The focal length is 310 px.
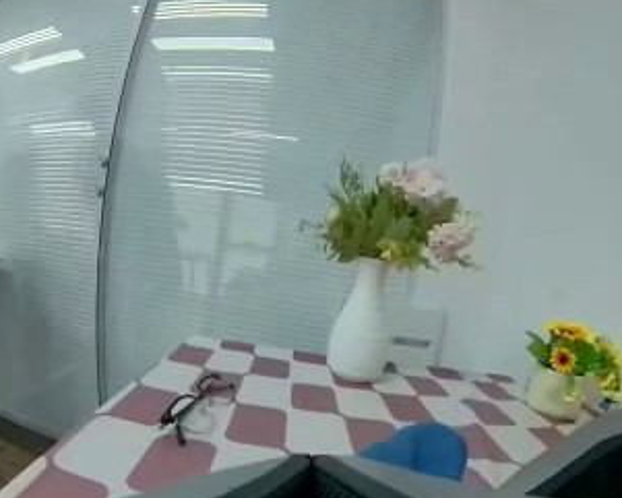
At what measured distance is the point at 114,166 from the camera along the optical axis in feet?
3.304

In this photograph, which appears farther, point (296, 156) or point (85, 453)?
point (296, 156)

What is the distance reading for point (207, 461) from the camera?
22.6cm

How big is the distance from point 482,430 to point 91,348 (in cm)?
124.0

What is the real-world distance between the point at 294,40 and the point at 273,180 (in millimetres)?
508

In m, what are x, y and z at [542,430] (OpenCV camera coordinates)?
(0.342, 0.251, 0.341)

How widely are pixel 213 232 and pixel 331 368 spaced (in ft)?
2.199

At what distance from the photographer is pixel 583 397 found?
1.226 feet

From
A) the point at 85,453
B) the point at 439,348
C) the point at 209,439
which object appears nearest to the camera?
the point at 85,453

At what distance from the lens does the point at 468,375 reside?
1.836 ft

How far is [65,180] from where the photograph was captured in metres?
0.999

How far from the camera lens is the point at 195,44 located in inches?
39.87

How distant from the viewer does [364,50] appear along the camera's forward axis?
1001 mm

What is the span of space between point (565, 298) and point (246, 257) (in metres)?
0.887

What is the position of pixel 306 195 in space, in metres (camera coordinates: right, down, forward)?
(-0.013, -0.171, 0.994)

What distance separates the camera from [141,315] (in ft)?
3.263

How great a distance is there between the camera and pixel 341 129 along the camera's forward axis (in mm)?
996

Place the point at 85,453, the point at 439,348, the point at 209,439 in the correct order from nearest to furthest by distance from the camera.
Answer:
the point at 85,453
the point at 209,439
the point at 439,348

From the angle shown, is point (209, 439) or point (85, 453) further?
point (209, 439)

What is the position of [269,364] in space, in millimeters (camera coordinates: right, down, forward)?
(-69, 191, 489)

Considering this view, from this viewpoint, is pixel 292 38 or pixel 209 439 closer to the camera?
pixel 209 439

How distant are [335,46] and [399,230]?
2.911ft

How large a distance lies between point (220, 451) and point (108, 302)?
99.1 centimetres
